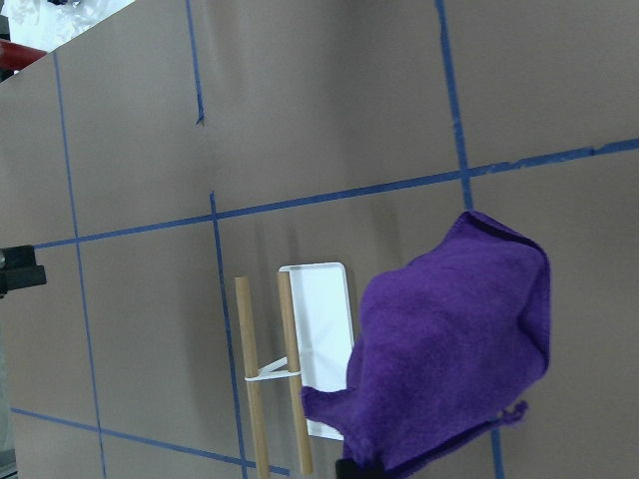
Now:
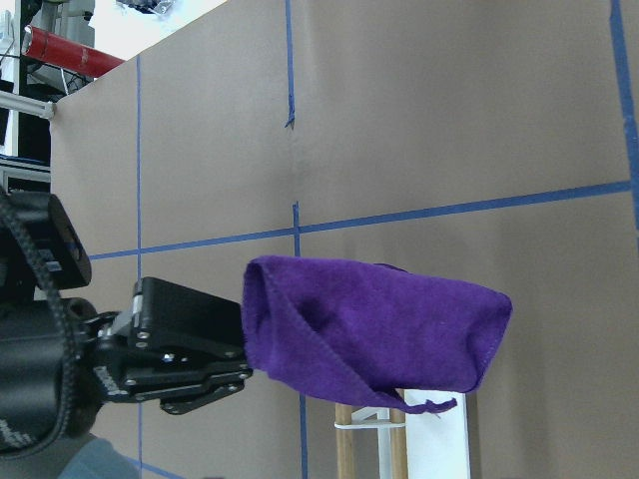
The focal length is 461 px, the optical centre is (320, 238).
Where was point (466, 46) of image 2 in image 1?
[338, 55]
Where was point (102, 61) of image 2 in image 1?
[21, 54]
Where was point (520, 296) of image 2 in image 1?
[388, 264]
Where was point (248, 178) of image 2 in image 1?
[168, 170]
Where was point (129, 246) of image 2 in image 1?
[67, 236]
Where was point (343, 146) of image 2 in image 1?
[247, 141]
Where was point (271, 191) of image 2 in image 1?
[189, 182]
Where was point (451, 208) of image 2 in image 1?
[335, 194]
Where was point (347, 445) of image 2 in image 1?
[256, 393]
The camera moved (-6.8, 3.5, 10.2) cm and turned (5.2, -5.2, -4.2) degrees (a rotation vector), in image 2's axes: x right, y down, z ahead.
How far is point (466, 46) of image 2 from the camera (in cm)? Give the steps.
Same point in image 1: (338, 55)
Lens distortion: small
With the camera's turn undone = (338, 55) rotated by (-5.2, 5.2, 4.2) degrees = (391, 104)
Shift in x = 391 − 466 = -75 px
Pixels from centre = 391 − 320 = 71 px
Depth = (focal length × move right − pixels from centre × move ahead) / shift = (461 × (-6.8) − 71 × 10.2) / (-75) = (-3134.8 − 724.2) / (-75) = -3859 / (-75) = 51.5 cm
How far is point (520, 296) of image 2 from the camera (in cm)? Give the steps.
Same point in image 1: (388, 264)
Lens distortion: small
With the camera's turn undone = (388, 264) rotated by (-5.2, 5.2, 4.2) degrees = (429, 314)
Shift in x = 429 − 520 = -91 px
Pixels from centre = 429 − 320 = 109 px
Depth = (focal length × move right − pixels from centre × move ahead) / shift = (461 × (-6.8) − 109 × 10.2) / (-91) = (-3134.8 − 1111.8) / (-91) = -4246.6 / (-91) = 46.7 cm
